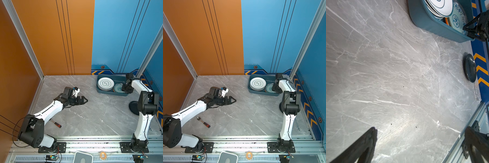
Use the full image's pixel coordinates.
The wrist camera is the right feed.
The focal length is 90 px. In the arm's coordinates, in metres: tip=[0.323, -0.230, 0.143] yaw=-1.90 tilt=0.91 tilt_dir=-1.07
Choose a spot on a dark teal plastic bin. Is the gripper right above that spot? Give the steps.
Dark teal plastic bin: pixel (425, 18)
Where the gripper would land: (379, 114)
Error right in the image ≈ 0.082 m
Error up in the image ≈ 0.218 m
Image right, in the arm's axes = (cos(yaw), sin(yaw)) = (cos(-1.90), sin(-1.90)) = (-0.323, -0.946)
Image up, in the arm's axes = (-sin(yaw), cos(yaw)) = (0.946, -0.323)
Move = error right × image right + error up × image up = 0.082 × (-0.323, -0.946) + 0.218 × (0.946, -0.323) = (0.180, -0.148) m
Goal = tip + move = (0.323, -0.230) + (0.180, -0.148) = (0.503, -0.378) m
Length of the move = √(0.180² + (-0.148)²) = 0.233 m
Lined up (within 0.02 m)? 0.233 ≥ 0.02, so no
